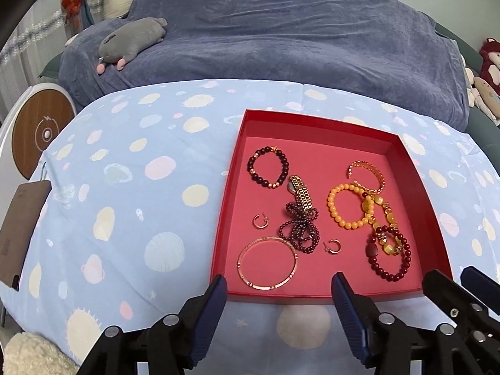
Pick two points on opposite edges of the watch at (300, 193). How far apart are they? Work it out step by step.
Actual size: about 4.8 cm
Edges: (289, 177), (311, 209)
Size in the image = sqrt((311 - 289)^2 + (209 - 177)^2) = 39 px
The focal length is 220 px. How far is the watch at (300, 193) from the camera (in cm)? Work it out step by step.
Distance = focal length * actual size / size in the image = 220 * 4.8 / 39 = 27.1 cm
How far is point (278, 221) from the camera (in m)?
0.24
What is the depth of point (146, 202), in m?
0.24
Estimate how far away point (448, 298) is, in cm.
8.9
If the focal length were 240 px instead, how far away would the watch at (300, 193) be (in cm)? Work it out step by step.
Distance = focal length * actual size / size in the image = 240 * 4.8 / 39 = 29.5 cm
